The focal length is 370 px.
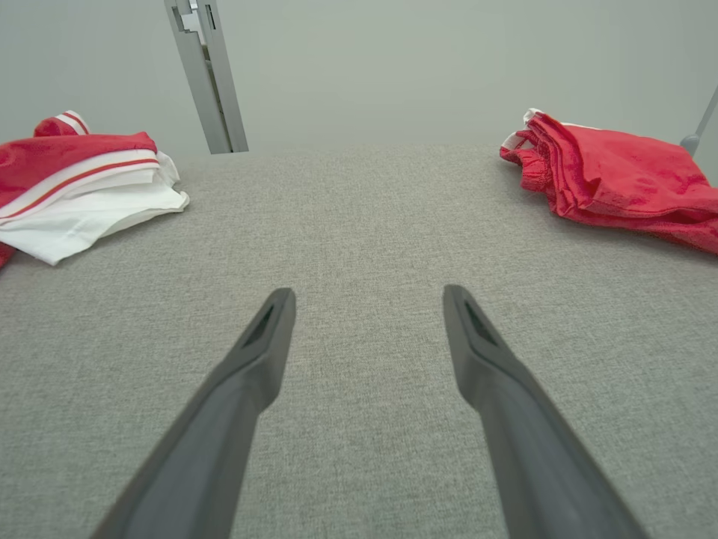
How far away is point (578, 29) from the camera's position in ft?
2.12

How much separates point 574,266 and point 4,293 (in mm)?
383

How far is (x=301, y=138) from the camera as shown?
72.5cm

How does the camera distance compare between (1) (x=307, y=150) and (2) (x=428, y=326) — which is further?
(1) (x=307, y=150)

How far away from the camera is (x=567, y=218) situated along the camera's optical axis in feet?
0.87

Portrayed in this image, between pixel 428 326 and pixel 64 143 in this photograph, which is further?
pixel 64 143

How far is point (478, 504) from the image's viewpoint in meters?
0.15

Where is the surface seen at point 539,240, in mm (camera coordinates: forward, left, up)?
(268, -131, 21)

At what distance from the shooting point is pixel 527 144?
355 mm

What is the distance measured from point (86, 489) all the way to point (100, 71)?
722 mm

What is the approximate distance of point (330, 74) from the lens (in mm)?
659

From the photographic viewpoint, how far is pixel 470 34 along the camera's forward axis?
63.9 centimetres

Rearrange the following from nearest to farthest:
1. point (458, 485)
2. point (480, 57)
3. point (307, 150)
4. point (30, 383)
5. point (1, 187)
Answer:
point (458, 485), point (30, 383), point (1, 187), point (307, 150), point (480, 57)

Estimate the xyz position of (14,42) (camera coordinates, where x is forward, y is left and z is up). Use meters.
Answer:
(0.572, 0.578, 0.382)

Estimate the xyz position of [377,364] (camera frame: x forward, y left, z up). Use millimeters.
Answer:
(193, -9, -50)

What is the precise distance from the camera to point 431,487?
0.507 ft

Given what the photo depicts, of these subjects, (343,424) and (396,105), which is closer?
(343,424)

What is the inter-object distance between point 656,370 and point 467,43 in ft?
2.12

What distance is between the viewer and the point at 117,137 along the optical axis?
1.013ft

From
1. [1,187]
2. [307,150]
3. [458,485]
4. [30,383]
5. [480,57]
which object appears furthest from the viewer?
[480,57]

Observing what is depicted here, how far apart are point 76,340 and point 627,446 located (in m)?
0.29

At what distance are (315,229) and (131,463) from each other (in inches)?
7.14

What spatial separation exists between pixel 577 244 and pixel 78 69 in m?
0.80
